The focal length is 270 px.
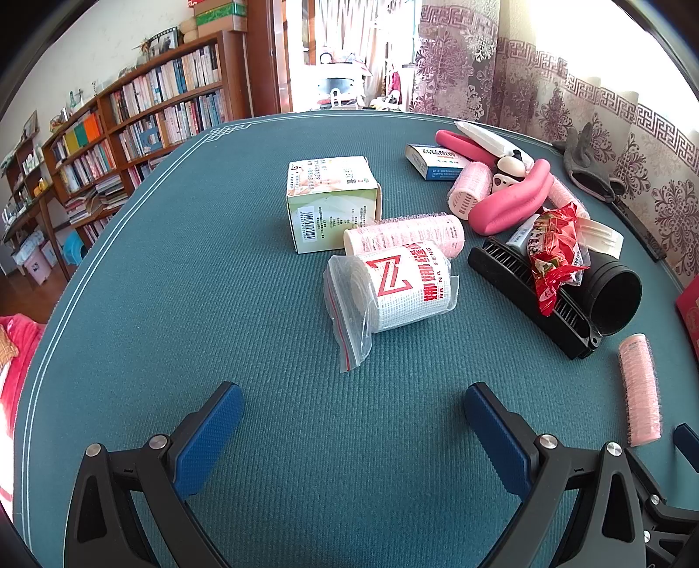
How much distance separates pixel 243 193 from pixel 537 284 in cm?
24.0

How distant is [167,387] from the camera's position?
0.112m

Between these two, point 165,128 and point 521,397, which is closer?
point 521,397

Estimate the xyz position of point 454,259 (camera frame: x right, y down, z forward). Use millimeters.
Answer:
(66, -31, 165)

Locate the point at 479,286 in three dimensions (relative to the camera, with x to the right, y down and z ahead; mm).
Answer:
(77, -13, 152)

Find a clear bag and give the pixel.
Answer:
[393, 290]

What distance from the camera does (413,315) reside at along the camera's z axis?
0.380 feet

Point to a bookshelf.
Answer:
[130, 130]

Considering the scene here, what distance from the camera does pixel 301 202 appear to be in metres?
0.138

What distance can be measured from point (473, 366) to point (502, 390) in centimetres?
2.0

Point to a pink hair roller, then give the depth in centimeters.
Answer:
(403,233), 14.4 centimeters

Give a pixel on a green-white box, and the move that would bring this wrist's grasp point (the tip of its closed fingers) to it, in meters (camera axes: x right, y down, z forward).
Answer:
(330, 199), offset (-0.013, -0.095, 0.011)

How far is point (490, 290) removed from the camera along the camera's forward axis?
15.0 cm

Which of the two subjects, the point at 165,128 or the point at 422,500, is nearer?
the point at 422,500

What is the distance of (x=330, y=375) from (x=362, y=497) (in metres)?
0.057

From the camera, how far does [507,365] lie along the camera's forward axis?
0.120 metres

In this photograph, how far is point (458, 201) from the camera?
0.179m

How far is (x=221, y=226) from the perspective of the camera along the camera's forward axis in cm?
18.8

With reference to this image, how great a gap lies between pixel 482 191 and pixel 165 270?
0.247 metres

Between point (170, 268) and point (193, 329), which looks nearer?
point (193, 329)

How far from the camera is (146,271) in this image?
0.163 meters
